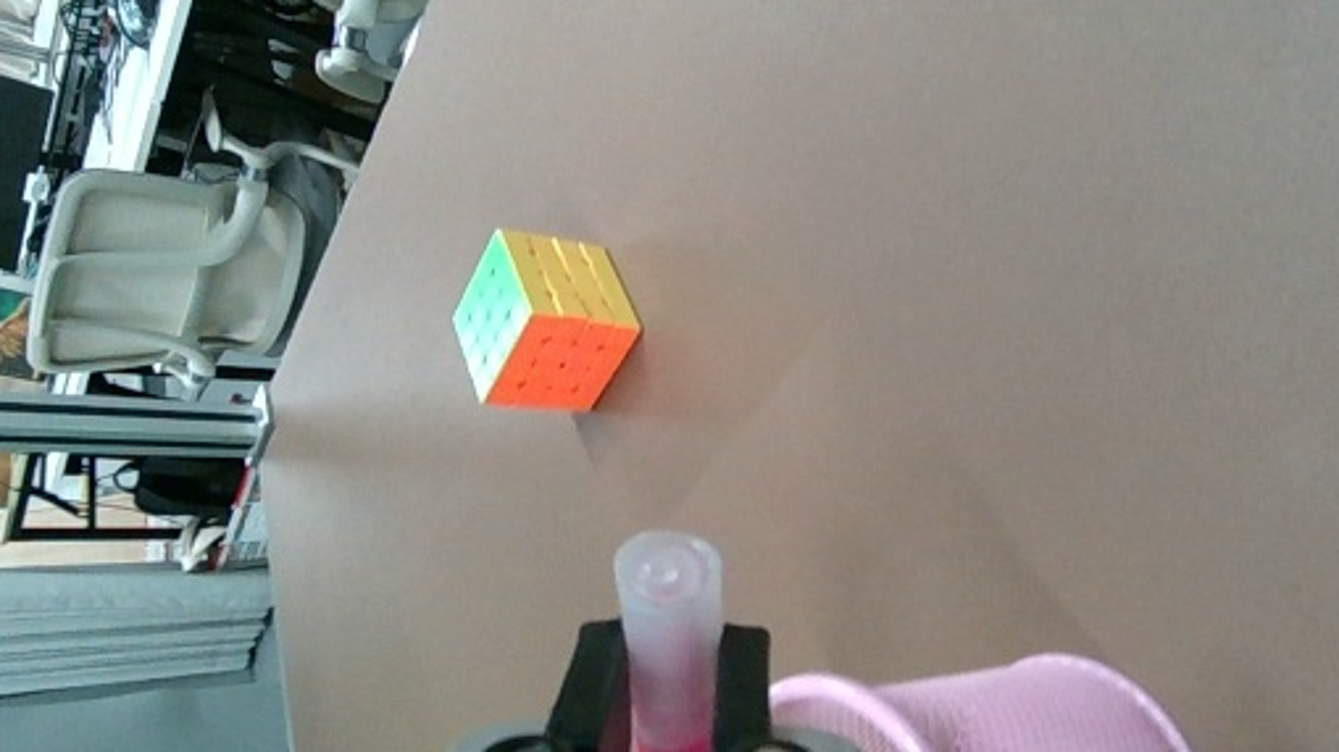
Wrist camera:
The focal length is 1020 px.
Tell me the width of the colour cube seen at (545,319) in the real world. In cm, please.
8.9 centimetres.
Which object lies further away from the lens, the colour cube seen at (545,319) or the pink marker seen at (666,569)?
The colour cube.
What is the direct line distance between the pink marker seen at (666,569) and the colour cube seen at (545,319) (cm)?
31.3 centimetres.
